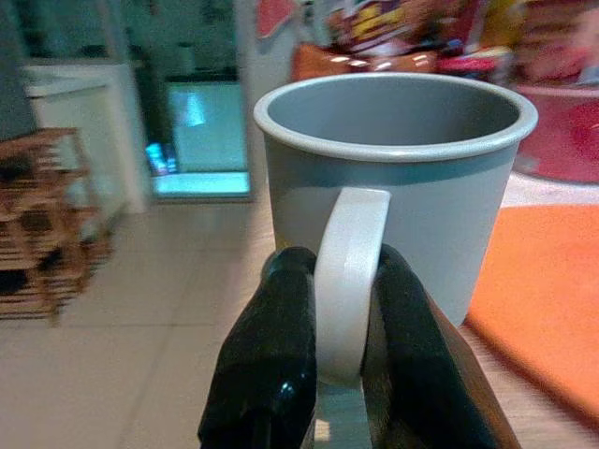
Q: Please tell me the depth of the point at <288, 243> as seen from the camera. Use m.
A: 0.132m.
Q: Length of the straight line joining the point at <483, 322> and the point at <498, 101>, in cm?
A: Somewhere around 8.9cm.
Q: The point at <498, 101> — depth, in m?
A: It's roughly 0.136m from the lens.
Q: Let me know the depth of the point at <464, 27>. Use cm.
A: Estimated at 42.9cm.
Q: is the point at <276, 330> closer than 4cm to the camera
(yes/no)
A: No
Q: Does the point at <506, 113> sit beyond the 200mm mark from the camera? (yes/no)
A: No
